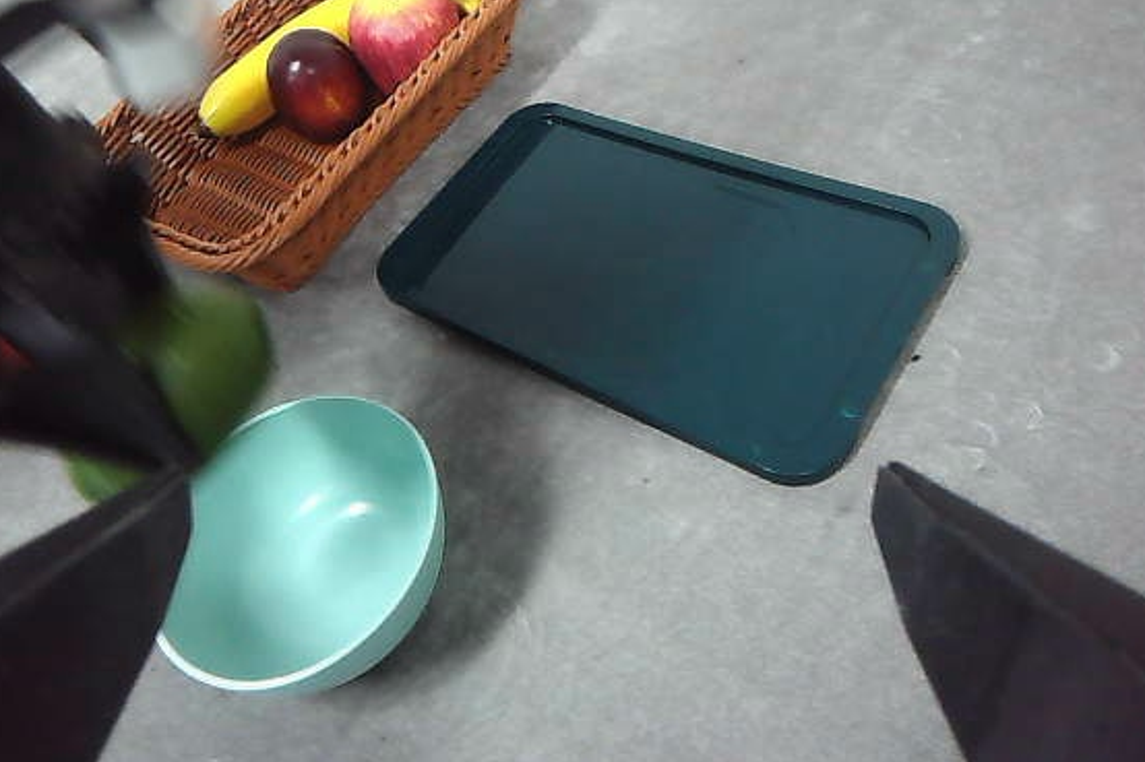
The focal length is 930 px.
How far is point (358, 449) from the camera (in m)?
0.40
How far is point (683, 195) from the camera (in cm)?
49.7
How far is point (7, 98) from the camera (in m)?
0.26
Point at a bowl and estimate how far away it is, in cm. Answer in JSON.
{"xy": [311, 546], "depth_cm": 41.0}
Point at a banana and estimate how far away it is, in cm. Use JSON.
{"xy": [257, 79], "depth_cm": 58.2}
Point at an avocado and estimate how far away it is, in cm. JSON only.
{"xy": [207, 368], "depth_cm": 29.4}
